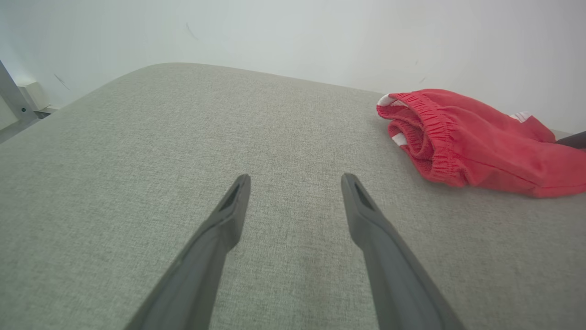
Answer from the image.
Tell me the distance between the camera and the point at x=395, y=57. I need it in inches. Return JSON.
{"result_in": 20.5}
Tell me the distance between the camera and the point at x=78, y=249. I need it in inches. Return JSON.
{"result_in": 5.6}
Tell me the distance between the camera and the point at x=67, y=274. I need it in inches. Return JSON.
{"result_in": 5.2}
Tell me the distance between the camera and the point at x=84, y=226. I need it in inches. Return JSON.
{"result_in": 6.0}
